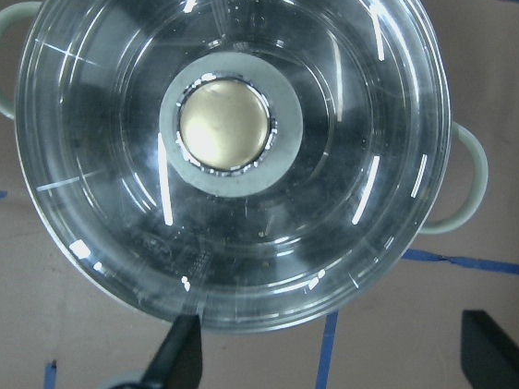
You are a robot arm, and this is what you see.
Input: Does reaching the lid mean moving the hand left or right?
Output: Left
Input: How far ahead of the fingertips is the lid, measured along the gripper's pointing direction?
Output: 2.6 centimeters
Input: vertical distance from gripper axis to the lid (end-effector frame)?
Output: 7.4 centimeters up
